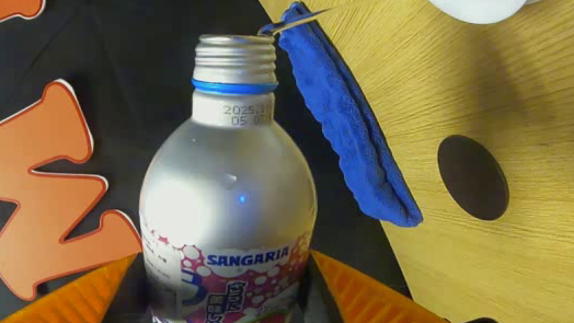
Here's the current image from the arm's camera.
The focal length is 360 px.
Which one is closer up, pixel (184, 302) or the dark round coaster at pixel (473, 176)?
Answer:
Should be pixel (184, 302).
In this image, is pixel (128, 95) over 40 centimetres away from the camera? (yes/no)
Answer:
yes
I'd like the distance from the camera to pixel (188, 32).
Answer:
Its depth is about 54.4 centimetres.
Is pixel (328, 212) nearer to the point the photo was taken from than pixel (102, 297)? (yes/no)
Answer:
no
